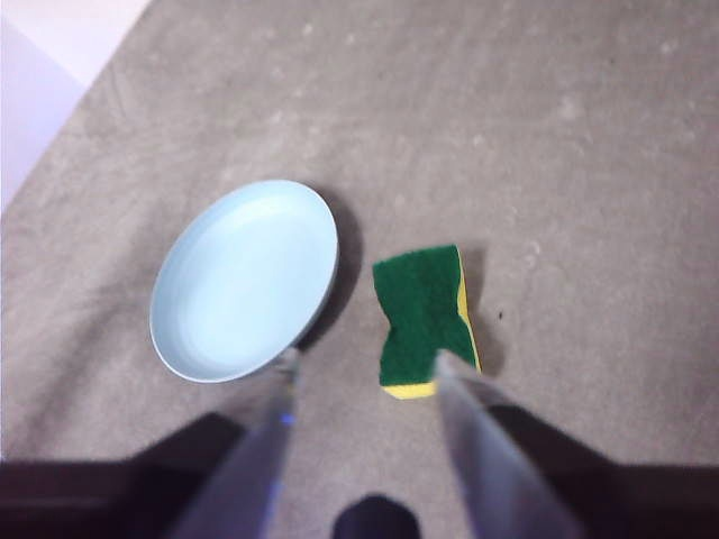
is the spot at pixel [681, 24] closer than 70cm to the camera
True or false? true
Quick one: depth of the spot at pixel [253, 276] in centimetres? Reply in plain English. The range from the camera to the spot at pixel [253, 276] is 47.9cm.
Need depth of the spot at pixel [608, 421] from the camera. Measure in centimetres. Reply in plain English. The spot at pixel [608, 421] is at a depth of 30.4cm.
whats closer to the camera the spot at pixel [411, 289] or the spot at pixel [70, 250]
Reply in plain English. Of the two, the spot at pixel [411, 289] and the spot at pixel [70, 250], the one nearest the camera is the spot at pixel [411, 289].
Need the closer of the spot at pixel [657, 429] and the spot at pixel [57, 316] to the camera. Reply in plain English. Checking the spot at pixel [657, 429] against the spot at pixel [57, 316], the one with less depth is the spot at pixel [657, 429].
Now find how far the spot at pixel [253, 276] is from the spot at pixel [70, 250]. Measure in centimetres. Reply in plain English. The real-world distance between the spot at pixel [70, 250] and the spot at pixel [253, 276] is approximately 32.1cm.
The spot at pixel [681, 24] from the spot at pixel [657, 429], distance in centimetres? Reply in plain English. A string stretched from the spot at pixel [681, 24] to the spot at pixel [657, 429] would measure 32.3cm.
